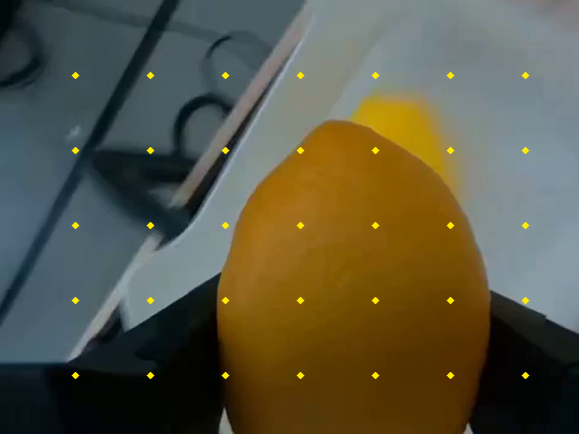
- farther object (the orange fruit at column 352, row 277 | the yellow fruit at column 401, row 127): yellow fruit
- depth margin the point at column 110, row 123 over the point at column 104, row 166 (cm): 128
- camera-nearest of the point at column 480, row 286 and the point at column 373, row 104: point at column 480, row 286
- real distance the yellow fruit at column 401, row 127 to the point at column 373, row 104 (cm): 2
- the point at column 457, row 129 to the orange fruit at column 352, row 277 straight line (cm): 15
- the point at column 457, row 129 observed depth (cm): 18
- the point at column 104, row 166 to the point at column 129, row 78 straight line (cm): 140
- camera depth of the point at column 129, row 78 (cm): 146
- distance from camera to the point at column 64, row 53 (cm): 162
